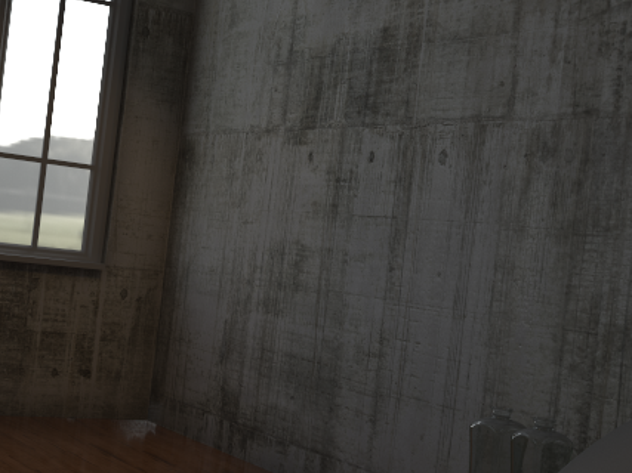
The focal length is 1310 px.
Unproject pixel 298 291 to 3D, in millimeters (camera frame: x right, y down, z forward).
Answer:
(-93, 295, 6989)

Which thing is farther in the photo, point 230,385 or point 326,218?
point 230,385

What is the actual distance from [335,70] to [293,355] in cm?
152

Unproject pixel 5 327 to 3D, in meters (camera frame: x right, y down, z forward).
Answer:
(-1.87, 0.55, 7.98)

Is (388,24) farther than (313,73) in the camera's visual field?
No

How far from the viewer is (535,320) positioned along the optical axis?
5325 mm

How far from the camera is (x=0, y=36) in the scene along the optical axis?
26.0ft

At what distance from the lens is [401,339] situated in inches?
241

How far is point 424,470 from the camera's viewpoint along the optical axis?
19.2ft

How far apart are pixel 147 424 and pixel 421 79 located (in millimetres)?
3221

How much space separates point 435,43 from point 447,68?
0.56 ft

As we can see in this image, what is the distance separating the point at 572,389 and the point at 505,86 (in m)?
1.38

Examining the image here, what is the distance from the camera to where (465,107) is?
588 centimetres

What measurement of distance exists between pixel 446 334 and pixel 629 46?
1.56 metres

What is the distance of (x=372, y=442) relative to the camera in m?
6.24

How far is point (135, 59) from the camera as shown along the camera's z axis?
832 centimetres

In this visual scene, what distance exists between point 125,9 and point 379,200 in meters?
2.73

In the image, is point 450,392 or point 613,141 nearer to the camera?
point 613,141

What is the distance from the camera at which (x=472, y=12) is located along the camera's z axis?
5.91 meters

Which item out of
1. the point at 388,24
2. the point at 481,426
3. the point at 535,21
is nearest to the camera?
the point at 481,426

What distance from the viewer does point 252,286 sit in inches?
293

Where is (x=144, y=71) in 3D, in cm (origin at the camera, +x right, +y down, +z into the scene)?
(-109, -105, 835)

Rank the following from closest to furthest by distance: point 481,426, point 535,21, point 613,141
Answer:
1. point 481,426
2. point 613,141
3. point 535,21
